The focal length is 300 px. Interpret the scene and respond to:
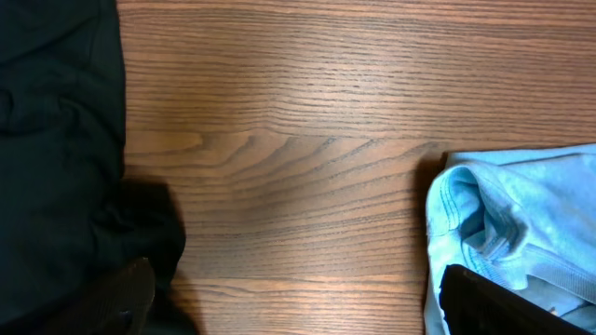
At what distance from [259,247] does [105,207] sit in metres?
0.117

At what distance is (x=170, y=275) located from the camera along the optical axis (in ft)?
0.758

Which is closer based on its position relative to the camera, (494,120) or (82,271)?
(82,271)

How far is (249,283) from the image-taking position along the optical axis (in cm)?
25.8

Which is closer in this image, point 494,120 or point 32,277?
point 32,277

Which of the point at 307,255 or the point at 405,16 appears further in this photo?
the point at 307,255

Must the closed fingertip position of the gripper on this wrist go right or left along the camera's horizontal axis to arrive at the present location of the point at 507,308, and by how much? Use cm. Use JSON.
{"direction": "right", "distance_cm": 4.7}

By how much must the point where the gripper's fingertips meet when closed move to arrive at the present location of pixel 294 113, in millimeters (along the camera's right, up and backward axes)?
(-3, 75, -138)

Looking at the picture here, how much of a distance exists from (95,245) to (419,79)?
270 millimetres

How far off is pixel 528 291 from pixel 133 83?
1.145 ft

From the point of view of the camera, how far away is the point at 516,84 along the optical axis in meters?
0.240

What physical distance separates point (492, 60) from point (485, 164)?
8.2 centimetres

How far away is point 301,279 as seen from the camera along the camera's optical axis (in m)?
0.261

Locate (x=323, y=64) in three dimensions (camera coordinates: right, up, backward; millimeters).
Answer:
(18, 78, -228)

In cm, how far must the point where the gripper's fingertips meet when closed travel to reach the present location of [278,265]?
17.0

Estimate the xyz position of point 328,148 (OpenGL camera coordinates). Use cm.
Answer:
(2.3, 1.6, -24.0)

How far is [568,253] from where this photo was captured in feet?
0.753

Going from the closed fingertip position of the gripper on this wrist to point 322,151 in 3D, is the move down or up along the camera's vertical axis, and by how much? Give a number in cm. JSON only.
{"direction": "up", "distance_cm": 4.7}

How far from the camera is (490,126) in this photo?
0.245 m

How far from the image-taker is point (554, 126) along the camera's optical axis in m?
0.249

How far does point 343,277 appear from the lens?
26.3 cm

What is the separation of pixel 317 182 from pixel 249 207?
0.059 meters

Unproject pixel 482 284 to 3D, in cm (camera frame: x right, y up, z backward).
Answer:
(4.7, -3.0, -7.7)

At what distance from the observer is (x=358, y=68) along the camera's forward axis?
23.0 centimetres

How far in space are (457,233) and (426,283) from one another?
0.059m
